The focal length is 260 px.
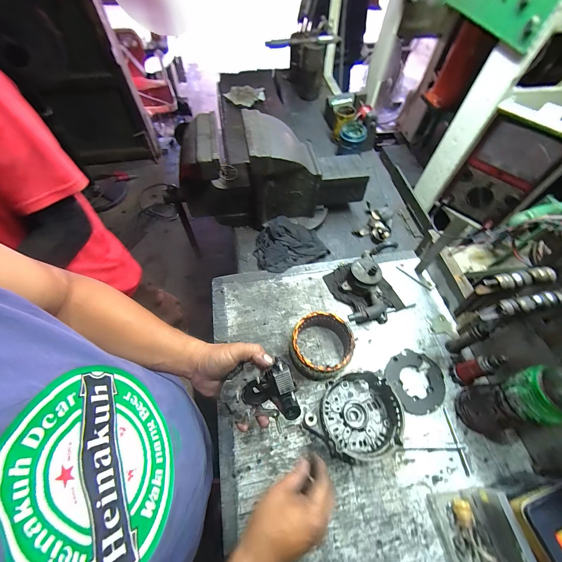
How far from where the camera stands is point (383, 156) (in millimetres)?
1402

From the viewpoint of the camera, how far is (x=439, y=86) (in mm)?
1096

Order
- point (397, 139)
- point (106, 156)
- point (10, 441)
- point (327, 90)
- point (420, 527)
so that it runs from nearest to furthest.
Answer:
1. point (10, 441)
2. point (420, 527)
3. point (327, 90)
4. point (397, 139)
5. point (106, 156)

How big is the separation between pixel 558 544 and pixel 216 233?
1.783 metres

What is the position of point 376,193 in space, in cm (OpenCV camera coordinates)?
(34.1, -31.5, 94.6)

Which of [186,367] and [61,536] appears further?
[186,367]

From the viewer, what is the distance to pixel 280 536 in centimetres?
31.2

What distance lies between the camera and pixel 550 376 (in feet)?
1.232

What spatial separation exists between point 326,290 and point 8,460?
60.2 cm

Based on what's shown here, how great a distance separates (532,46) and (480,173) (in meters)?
0.455

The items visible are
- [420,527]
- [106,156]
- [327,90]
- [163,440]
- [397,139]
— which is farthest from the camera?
[106,156]

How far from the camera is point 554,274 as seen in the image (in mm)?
407

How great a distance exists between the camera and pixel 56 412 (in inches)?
8.46

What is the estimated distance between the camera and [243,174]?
73.2 cm

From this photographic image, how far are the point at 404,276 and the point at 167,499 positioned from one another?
678 millimetres

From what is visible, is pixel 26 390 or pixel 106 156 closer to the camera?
pixel 26 390

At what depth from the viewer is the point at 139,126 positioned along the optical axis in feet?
5.837

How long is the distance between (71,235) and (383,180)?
0.953m

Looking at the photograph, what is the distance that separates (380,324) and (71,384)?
1.944ft

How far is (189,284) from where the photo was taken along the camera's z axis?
5.803 ft

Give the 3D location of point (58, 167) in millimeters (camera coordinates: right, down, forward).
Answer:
(-351, -180, 416)

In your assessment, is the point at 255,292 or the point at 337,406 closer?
the point at 337,406

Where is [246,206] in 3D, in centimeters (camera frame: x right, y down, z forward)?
(-9.9, -21.3, 75.6)
